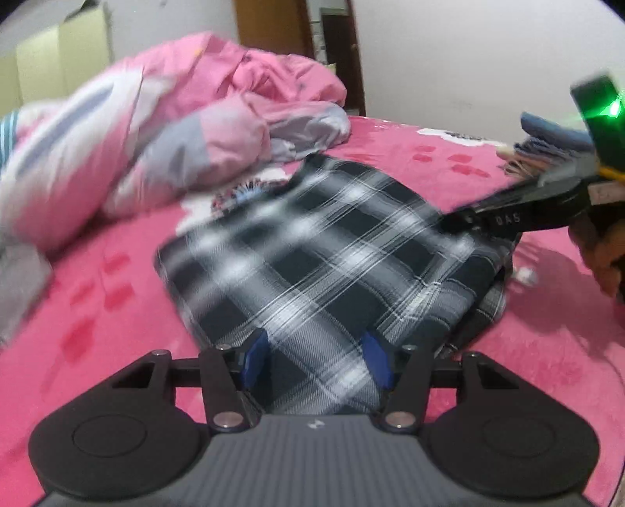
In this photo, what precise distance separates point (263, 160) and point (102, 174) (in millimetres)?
299

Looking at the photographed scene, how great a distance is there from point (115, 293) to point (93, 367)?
0.11 meters

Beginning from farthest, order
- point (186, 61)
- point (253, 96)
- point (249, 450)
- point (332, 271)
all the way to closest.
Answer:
point (253, 96)
point (186, 61)
point (332, 271)
point (249, 450)

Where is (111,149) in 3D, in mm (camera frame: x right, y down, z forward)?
(-344, -201, 373)

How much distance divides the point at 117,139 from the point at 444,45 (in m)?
1.50

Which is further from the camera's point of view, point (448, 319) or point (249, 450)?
point (448, 319)

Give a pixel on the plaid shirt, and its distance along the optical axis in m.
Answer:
(324, 249), 0.220 m

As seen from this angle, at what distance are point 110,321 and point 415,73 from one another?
171.9cm

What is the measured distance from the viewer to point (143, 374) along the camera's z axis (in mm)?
77

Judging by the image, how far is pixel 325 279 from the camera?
0.20 meters

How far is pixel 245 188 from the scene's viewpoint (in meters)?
0.45

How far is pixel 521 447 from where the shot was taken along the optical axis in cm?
4.1

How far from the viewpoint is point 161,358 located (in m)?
0.09

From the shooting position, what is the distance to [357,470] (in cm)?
4.5

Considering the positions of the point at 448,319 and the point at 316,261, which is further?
the point at 316,261

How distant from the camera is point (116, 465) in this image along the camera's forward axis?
3.7 cm

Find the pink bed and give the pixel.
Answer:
(488,351)

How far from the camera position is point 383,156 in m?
0.52

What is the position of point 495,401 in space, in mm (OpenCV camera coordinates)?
(46, 34, 58)
